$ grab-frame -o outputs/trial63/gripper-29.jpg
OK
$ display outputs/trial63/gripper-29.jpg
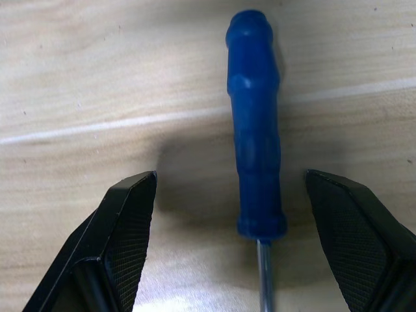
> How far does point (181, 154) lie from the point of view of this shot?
The camera is 10.9 centimetres from point (181, 154).
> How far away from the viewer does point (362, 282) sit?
About 6.7 centimetres.
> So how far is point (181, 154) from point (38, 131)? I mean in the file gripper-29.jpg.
7.1 centimetres or so.
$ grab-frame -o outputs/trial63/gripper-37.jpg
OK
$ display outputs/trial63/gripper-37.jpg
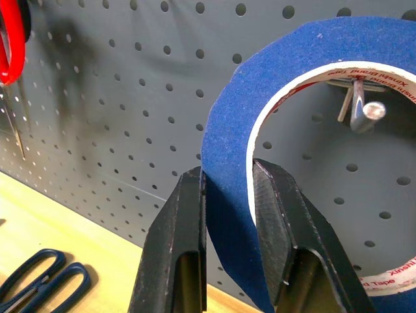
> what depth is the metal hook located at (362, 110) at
The metal hook located at (362, 110) sits about 10.1 centimetres away.
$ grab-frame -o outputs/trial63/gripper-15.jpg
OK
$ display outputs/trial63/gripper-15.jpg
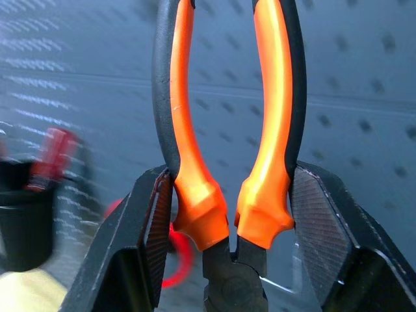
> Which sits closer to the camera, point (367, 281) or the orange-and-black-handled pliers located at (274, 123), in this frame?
Going with point (367, 281).
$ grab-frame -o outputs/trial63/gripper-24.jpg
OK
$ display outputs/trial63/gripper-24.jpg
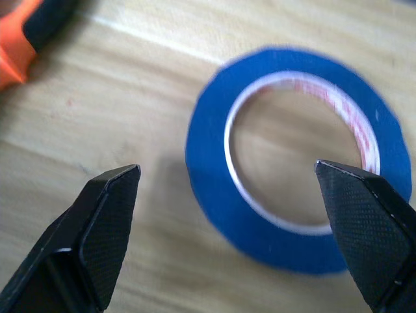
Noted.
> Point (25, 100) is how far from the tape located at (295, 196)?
Just about 13.7 centimetres.
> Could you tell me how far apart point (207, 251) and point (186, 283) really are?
Just about 1.5 centimetres.
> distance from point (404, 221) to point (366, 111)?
Somewhere around 9.4 centimetres.
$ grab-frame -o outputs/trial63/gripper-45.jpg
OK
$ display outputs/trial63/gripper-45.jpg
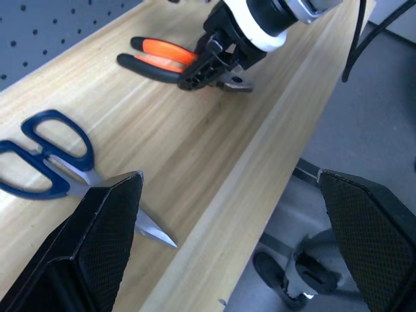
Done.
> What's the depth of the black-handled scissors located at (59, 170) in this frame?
About 22.2 centimetres.
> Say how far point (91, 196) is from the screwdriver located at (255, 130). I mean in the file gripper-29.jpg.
Approximately 7.6 centimetres.
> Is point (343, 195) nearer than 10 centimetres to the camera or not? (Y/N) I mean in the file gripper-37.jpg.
N
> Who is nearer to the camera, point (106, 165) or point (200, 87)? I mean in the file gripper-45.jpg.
Point (106, 165) is closest.
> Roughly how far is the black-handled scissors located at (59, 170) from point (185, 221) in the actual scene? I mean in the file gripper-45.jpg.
They're about 11.9 centimetres apart.
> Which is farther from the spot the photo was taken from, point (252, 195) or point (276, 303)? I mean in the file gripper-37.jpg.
Point (252, 195) is further away.
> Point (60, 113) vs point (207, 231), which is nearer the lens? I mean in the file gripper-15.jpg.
The nearer one is point (207, 231).
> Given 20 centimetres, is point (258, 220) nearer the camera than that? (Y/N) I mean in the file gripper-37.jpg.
Y
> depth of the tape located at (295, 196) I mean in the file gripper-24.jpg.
It's 12.1 centimetres away.
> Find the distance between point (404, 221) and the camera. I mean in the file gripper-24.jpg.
Roughly 6.1 centimetres.
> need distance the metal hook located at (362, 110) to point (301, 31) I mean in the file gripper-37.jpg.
Best guess: 4.0 centimetres.
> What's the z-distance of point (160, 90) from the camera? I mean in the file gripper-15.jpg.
Depth: 8.4 centimetres.
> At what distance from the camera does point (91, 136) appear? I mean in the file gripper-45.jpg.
24.6 centimetres or so.
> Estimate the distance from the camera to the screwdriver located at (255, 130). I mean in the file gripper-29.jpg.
About 9.6 centimetres from the camera.
